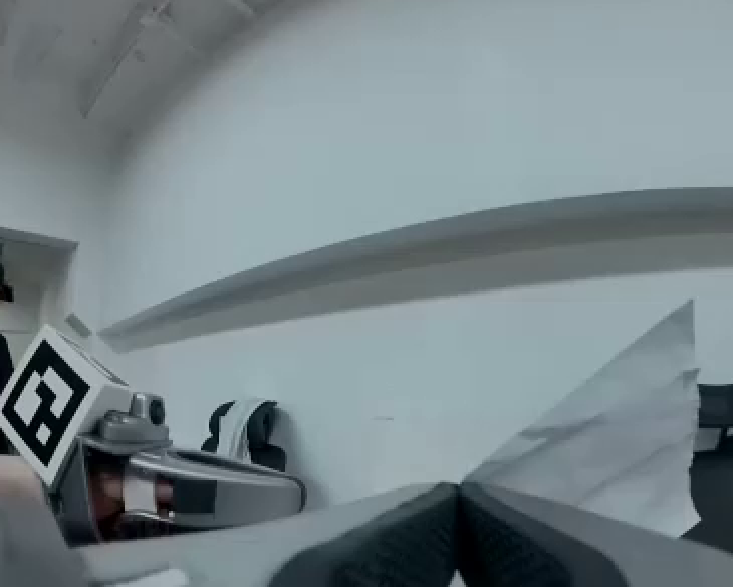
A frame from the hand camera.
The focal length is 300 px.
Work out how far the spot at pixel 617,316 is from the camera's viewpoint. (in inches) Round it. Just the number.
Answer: 24
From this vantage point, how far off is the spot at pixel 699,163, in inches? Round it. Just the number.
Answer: 17
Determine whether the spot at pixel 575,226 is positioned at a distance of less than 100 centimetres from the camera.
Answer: Yes
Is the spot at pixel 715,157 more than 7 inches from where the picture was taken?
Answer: Yes
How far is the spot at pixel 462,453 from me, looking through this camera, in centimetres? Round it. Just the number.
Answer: 77
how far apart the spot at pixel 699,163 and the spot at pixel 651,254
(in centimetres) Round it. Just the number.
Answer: 27
